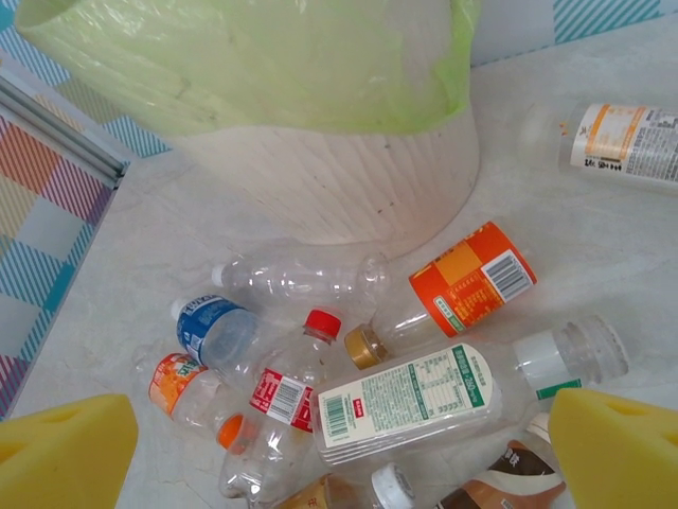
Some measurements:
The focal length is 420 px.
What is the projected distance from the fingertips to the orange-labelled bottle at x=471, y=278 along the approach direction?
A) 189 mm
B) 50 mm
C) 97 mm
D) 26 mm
A

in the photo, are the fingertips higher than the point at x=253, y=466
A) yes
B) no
A

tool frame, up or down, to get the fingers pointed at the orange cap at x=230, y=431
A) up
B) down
B

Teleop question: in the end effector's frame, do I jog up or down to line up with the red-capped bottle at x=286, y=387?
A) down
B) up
A

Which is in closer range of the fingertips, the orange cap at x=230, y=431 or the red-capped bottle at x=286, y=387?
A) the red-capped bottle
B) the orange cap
A

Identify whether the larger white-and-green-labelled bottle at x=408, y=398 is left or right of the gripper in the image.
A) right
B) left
A

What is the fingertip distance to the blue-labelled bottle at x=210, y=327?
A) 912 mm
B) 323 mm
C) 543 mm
B

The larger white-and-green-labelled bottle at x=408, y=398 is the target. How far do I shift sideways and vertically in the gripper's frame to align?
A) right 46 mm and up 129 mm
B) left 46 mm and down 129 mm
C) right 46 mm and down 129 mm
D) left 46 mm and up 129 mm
C

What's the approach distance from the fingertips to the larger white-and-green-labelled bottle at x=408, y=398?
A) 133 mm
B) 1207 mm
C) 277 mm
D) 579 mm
A

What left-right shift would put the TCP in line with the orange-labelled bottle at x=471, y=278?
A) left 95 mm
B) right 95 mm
B

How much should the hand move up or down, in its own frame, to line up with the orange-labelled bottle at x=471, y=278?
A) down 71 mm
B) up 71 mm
A

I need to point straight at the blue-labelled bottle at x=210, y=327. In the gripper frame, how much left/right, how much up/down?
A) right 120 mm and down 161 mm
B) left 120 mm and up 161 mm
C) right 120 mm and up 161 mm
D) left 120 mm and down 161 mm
D

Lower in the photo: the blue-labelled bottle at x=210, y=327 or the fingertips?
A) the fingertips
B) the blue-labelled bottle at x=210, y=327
A

